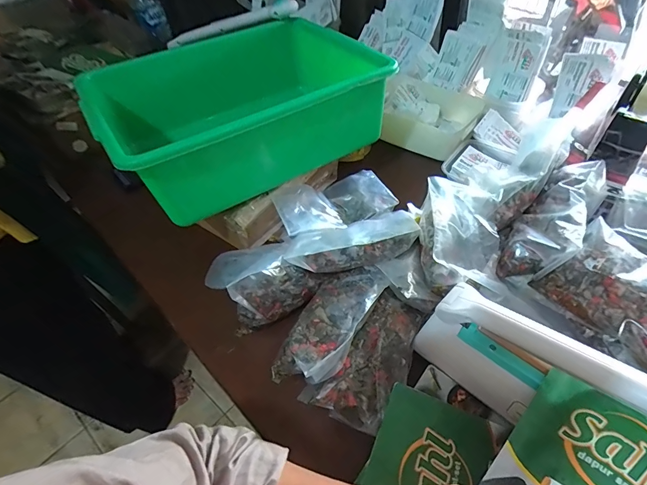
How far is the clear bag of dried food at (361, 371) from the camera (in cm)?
44.7
